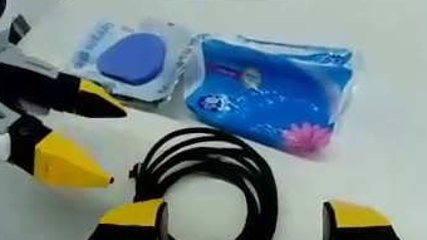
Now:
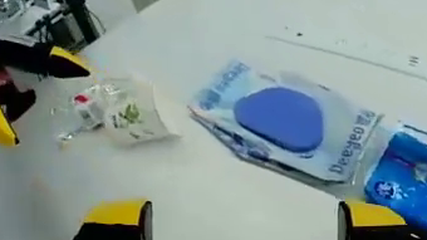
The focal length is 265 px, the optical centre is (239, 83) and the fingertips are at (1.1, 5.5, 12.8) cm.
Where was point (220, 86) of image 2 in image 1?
[89, 45]
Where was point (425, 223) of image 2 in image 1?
[255, 133]
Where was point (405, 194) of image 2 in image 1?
[234, 104]
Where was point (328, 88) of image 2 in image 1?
[174, 23]
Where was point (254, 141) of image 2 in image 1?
[107, 83]
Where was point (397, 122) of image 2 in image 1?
[236, 37]
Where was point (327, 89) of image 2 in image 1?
[172, 25]
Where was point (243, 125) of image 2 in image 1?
[102, 72]
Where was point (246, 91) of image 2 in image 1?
[109, 44]
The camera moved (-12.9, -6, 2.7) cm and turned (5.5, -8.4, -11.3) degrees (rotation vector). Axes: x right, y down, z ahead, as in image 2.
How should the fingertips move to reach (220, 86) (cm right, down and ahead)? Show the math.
Match in image 1: (89, 45)
Lens distortion: too large to triangulate
Depth ≈ 34.1 cm
Right of the camera = (x - centre x) × depth / focal length = (220 - 239) × 34.1 / 265 = -2.4 cm
Down from the camera = (y - centre y) × depth / focal length = (86 - 83) × 34.1 / 265 = 0.4 cm
From the fingertips = (right, down, depth) - fingertips = (-2.4, 0.4, 34.1) - (1.1, 5.5, 12.8) = (-3.5, -5.1, 21.3) cm
Between the fingers? no
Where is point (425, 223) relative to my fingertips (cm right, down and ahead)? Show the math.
Match in image 1: (255, 133)
Lens distortion: too large to triangulate
Depth ≈ 16.4 cm
Right of the camera ≈ 16.1 cm
Down from the camera ≈ 12.1 cm
From the fingertips = (right, down, depth) - fingertips = (16.1, 12.1, 16.4) - (1.1, 5.5, 12.8) = (15.0, 6.6, 3.6) cm
Between the fingers? no
